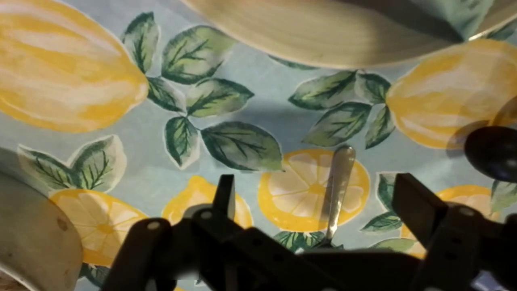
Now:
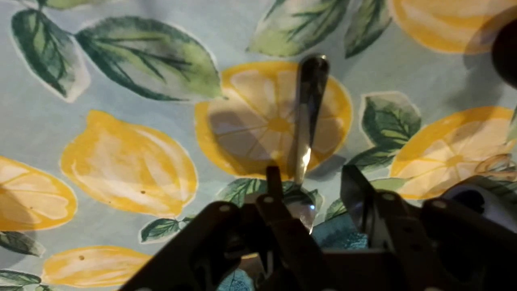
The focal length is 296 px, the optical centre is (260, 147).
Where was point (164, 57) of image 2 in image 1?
[250, 144]
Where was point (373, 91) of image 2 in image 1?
[384, 170]
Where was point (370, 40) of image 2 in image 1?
[381, 138]
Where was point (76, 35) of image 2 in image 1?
[201, 130]
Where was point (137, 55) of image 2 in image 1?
[234, 142]
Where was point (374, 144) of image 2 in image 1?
[387, 210]
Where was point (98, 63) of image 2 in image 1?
[208, 146]
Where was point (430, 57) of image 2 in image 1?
[423, 150]
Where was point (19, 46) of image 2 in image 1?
[165, 135]
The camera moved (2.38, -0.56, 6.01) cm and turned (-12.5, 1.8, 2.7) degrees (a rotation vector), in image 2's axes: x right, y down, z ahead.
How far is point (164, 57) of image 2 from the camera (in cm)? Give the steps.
In image 1: (250, 144)
Lens distortion: small
With the camera's turn undone = (250, 144) rotated by (12.5, -1.8, -2.7) degrees = (239, 79)
Parallax in x = 239 - 164 = 75 px
Pixels from centre = 239 - 260 = -21 px
Depth = (focal length · move right - pixels from centre · move ahead) / parallax = (296 · 2.38 - (-21) · 6.01) / 75 = (704.48 - (-126.21)) / 75 = 830.69 / 75 = 11.1 cm
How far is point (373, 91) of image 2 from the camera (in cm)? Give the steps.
In image 1: (384, 170)
Lens distortion: small
With the camera's turn undone = (384, 170) rotated by (12.5, -1.8, -2.7) degrees = (374, 100)
Parallax in y = 100 - 91 = 9 px, too small to triangulate
Estimated depth ≈ 13.7 cm
